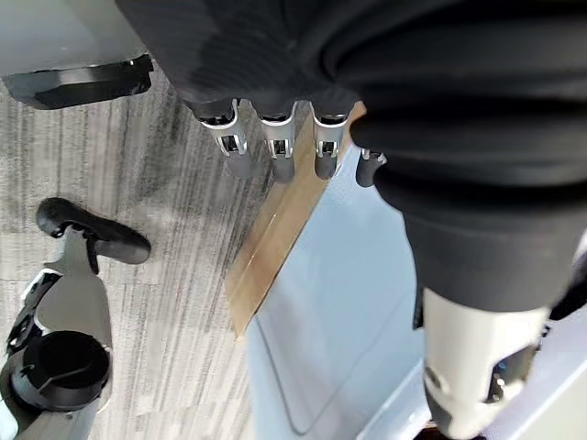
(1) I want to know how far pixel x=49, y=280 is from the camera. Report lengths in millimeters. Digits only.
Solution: 337
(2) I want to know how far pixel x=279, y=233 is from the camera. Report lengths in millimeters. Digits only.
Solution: 551
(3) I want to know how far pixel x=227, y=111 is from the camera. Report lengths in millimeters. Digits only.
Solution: 115
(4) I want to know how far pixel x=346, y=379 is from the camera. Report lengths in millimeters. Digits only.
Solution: 281
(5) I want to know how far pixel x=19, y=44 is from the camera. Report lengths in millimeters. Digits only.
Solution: 154
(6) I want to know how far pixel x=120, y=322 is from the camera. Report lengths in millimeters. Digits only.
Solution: 667
